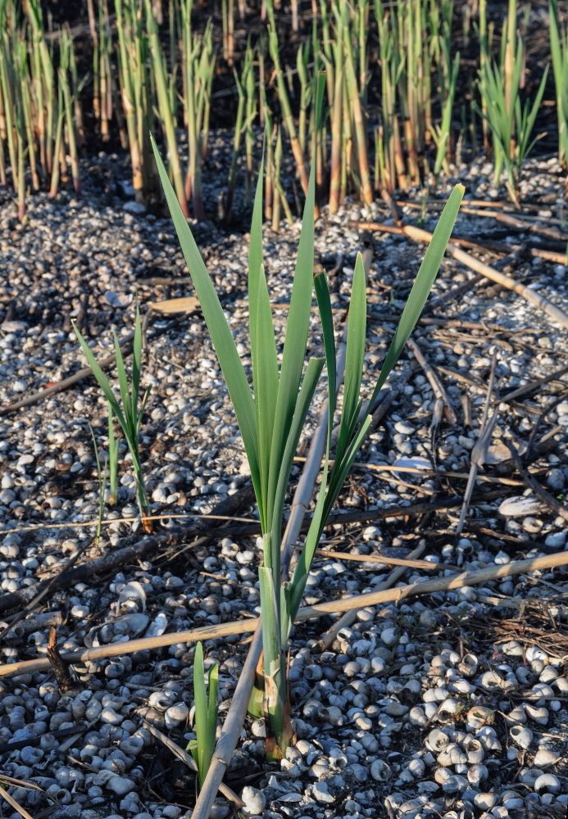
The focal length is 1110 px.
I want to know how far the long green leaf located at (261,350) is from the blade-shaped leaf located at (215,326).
0.032 m
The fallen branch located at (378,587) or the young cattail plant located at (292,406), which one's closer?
the young cattail plant
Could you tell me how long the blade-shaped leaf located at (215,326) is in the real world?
0.228 m
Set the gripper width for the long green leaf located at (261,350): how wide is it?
0.014 m
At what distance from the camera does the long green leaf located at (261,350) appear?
0.671 m
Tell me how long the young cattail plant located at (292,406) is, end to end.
0.423 m
